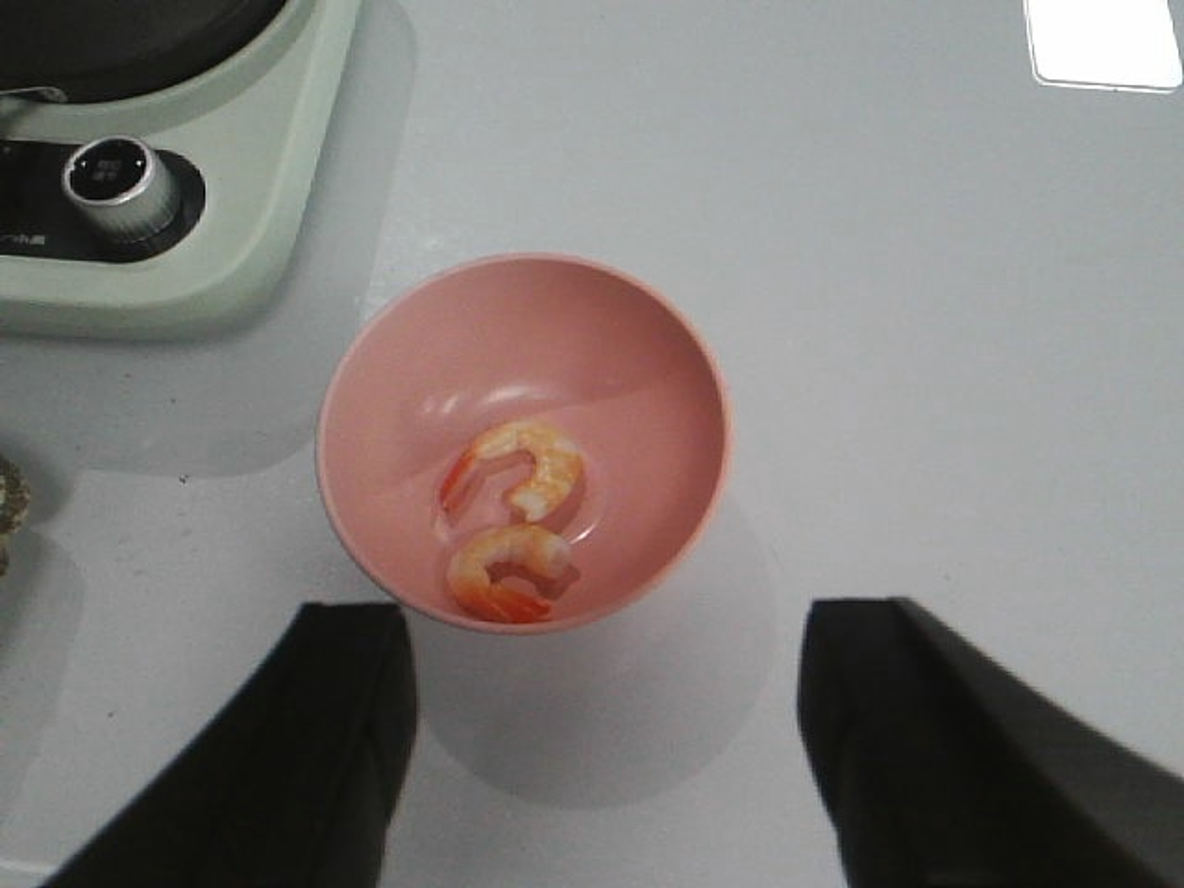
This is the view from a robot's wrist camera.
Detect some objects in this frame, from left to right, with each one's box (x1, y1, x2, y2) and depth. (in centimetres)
- green portable stove: [0, 0, 361, 339]; 34.1 cm
- pink bowl: [316, 253, 729, 633]; 34.6 cm
- cooked shrimp: [438, 420, 583, 522]; 34.2 cm
- cooked shrimp: [446, 524, 570, 623]; 32.1 cm
- white square object: [1025, 0, 1184, 91]; 45.0 cm

